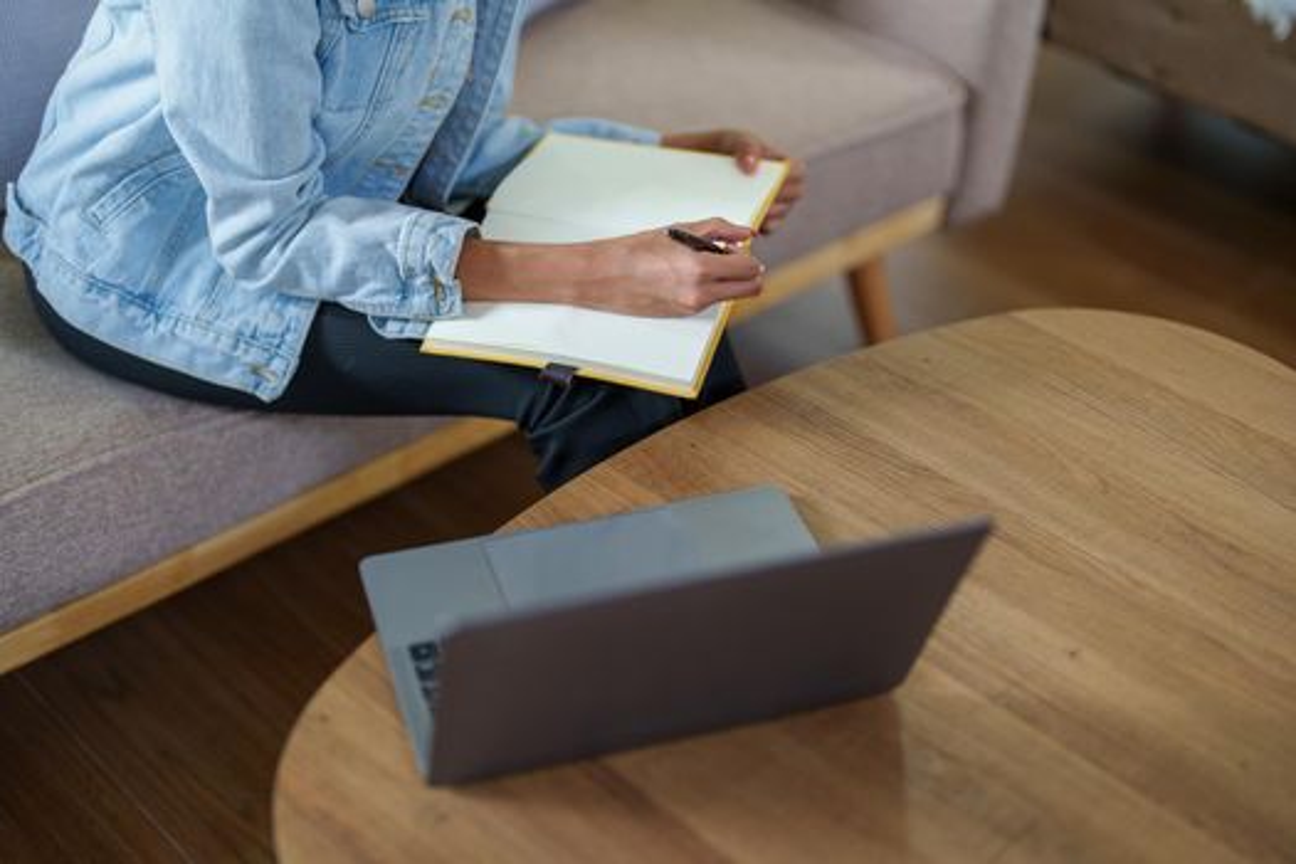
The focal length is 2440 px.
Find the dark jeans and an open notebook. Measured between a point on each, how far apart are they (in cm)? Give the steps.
Dark jeans: pixel (428, 388), depth ≈ 185.8 cm
Open notebook: pixel (596, 213), depth ≈ 189.4 cm
Difference in the image plane ≈ 18.7 cm
Depth difference = 189.4 - 185.8 = 3.6 cm
Straight-line distance = sqrt(difference in the image plane^2 + depth difference^2) = sqrt(18.7^2 + 3.6^2) = 19.0 cm
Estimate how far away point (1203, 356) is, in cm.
184.7
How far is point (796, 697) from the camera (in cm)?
152.5
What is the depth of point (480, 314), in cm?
178.8
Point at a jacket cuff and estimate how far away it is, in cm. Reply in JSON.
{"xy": [433, 265], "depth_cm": 177.4}
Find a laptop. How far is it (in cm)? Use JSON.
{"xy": [648, 630], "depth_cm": 141.7}
